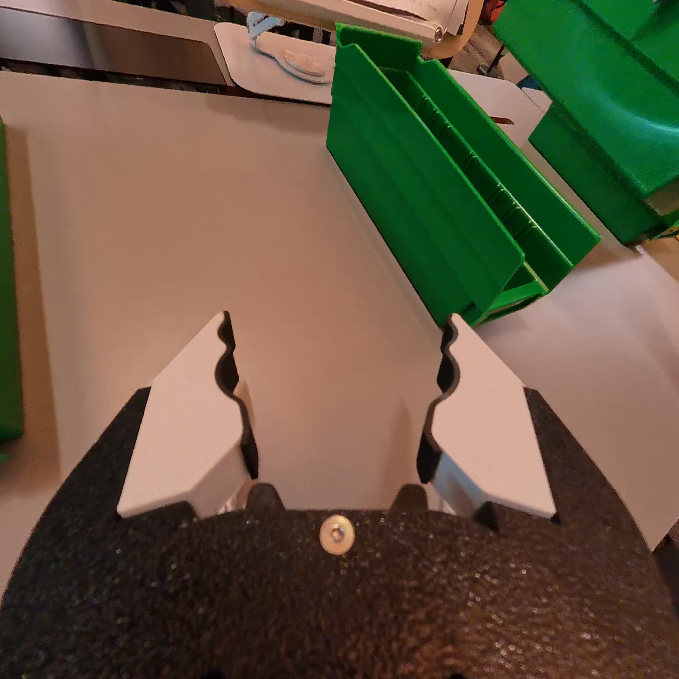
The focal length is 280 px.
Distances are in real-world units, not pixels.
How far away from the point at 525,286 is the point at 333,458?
219 millimetres

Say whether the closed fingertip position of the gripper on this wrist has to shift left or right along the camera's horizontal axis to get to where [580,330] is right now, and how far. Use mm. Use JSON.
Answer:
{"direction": "right", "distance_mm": 278}

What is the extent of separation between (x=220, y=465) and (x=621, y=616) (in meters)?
0.076

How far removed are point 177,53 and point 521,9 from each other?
38.3 centimetres

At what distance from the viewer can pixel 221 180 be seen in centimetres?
27.4

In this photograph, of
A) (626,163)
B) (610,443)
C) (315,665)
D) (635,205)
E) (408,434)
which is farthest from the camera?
(635,205)

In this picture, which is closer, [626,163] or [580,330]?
[626,163]

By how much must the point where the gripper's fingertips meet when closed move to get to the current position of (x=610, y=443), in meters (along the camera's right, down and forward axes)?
(0.252, 0.111, 0.113)

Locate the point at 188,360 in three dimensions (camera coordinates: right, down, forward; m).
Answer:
(-0.051, 0.007, 0.097)

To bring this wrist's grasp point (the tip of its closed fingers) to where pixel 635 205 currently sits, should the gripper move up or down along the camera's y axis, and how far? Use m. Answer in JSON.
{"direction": "up", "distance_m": 0.187}

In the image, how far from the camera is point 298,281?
9.75 inches

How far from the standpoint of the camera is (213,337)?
10.8 cm

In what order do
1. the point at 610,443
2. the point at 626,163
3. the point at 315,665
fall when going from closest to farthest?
the point at 315,665, the point at 626,163, the point at 610,443

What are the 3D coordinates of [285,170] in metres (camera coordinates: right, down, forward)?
(-0.058, -0.182, 0.307)

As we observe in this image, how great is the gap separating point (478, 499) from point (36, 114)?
16.28 inches

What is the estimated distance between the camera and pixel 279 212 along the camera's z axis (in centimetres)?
27.8

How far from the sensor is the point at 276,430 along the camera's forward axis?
0.619ft

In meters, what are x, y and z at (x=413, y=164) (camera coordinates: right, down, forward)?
(0.061, -0.143, 0.233)

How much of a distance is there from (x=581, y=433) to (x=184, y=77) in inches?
22.03

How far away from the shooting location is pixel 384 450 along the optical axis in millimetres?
203

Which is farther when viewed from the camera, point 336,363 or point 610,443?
point 610,443

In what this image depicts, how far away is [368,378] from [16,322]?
0.228m

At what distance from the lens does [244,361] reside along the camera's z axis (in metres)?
0.203

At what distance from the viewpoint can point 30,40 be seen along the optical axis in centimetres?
28.3

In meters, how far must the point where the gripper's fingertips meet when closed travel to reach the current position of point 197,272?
0.138

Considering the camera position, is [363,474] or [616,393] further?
[616,393]

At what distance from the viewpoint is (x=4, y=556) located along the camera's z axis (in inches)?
5.17
